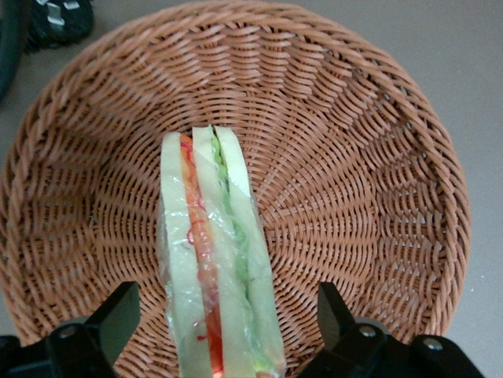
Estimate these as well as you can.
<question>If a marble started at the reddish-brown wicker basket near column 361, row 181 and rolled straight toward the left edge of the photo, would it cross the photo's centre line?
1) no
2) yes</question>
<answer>2</answer>
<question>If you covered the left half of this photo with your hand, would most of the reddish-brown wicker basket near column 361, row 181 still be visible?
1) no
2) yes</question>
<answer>2</answer>
